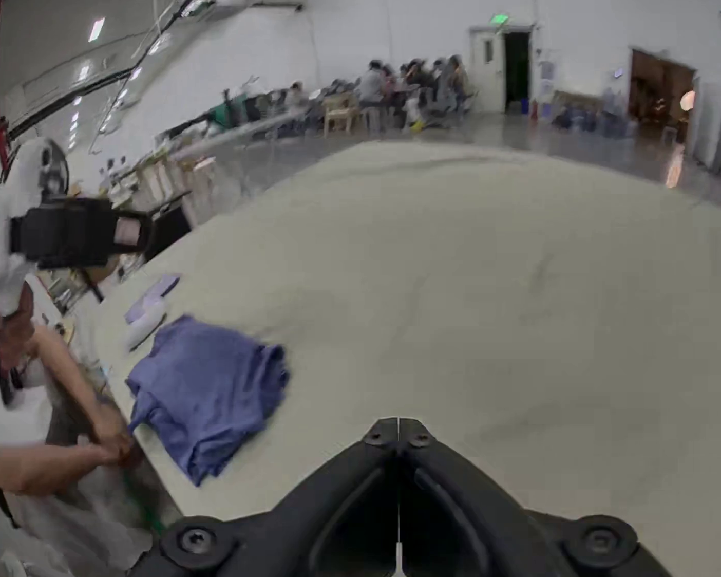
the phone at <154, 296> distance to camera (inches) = 23.7
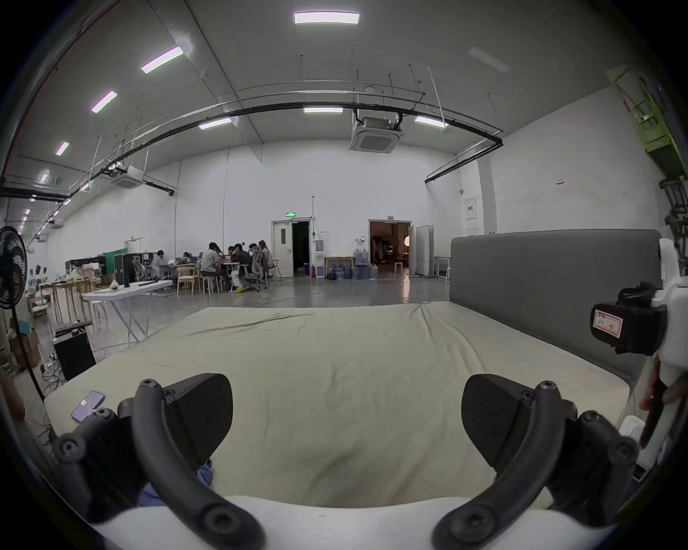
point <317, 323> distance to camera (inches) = 43.9
